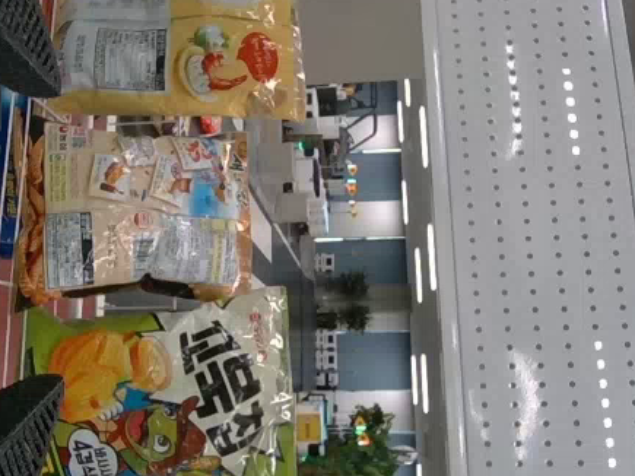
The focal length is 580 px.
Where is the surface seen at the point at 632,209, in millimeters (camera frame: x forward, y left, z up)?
(524, -281, 26)

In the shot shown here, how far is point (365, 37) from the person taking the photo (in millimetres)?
2249

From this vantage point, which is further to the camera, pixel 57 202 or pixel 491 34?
pixel 491 34

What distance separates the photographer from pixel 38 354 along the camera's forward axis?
45.1cm

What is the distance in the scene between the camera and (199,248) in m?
0.494

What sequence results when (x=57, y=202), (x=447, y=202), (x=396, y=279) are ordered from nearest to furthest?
(x=57, y=202) → (x=447, y=202) → (x=396, y=279)

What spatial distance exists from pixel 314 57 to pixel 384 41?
29.3 cm

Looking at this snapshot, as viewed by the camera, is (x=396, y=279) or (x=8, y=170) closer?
(x=8, y=170)

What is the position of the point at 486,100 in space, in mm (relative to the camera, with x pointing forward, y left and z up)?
(548, -159, 130)

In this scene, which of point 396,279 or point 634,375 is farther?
point 396,279

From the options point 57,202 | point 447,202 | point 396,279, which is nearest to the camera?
point 57,202

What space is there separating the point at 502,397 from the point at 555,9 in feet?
1.213

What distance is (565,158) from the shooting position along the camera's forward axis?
0.534 meters

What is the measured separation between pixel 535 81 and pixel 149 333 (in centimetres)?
41.8

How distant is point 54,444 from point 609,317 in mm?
469

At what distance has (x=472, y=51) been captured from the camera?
1.830ft

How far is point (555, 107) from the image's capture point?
54.3 cm

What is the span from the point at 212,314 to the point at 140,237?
90 mm

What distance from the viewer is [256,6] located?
0.507 meters

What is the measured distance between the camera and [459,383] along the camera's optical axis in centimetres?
50.0

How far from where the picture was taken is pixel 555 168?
53.3cm

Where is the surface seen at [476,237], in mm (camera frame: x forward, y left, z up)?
(524, -142, 1)

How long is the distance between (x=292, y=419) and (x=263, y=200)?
593.8 centimetres
